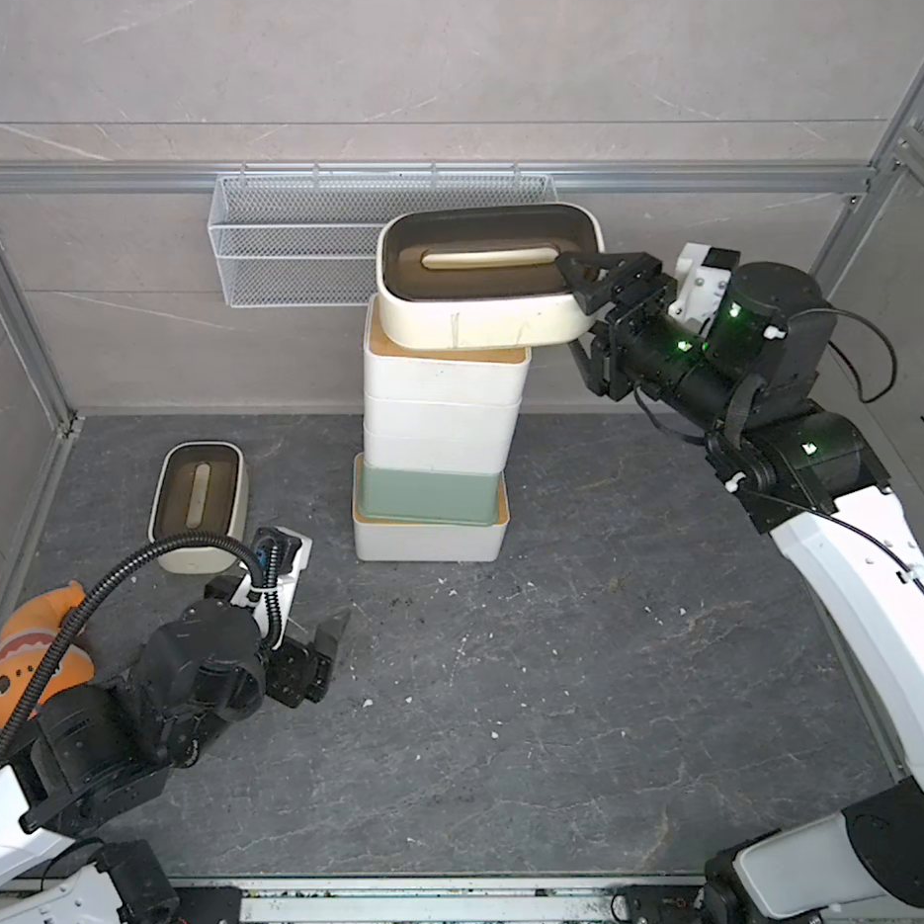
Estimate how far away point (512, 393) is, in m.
0.80
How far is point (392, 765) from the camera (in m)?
0.86
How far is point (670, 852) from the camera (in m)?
0.81
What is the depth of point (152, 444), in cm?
119.1
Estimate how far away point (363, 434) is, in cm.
87.3
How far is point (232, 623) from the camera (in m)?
0.49
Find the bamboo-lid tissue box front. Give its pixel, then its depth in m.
(472, 436), 0.840 m
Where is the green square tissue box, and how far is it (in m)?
(467, 497), 0.927 m
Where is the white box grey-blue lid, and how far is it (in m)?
(397, 434), 0.848 m
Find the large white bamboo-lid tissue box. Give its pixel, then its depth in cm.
(376, 538), 99.6 cm
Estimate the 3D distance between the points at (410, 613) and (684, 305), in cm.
56.1
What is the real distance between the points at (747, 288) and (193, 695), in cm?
45.4
